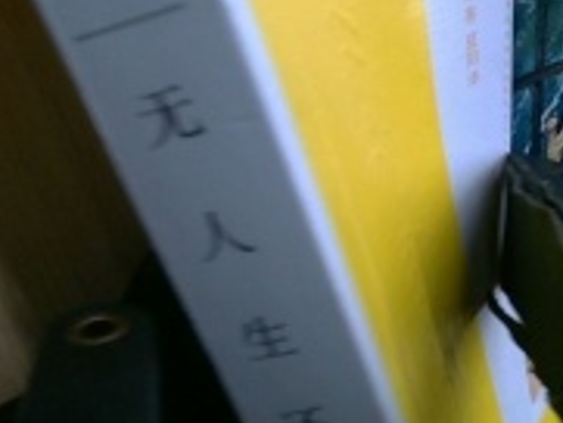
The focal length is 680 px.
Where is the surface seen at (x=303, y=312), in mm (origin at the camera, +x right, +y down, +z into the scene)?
(2, 10, 68)

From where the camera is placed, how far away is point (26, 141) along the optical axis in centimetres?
9.5

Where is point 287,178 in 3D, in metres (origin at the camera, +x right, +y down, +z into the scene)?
(0.001, -0.004, 0.075)

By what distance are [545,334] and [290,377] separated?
3.8cm

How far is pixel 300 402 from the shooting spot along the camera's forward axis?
74mm

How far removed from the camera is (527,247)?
93 millimetres

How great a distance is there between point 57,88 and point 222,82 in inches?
1.49

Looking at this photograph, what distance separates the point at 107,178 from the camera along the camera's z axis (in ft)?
0.342

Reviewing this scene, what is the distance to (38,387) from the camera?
0.065 meters

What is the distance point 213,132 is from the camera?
7.7 centimetres

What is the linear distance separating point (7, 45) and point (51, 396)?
0.054 metres

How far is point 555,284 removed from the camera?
0.276 feet

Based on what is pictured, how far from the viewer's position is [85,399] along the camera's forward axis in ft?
0.201

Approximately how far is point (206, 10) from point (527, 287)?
0.191ft

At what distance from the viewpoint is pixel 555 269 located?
0.084m

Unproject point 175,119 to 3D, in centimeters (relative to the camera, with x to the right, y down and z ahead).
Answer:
(-1.2, -1.0, 7.6)
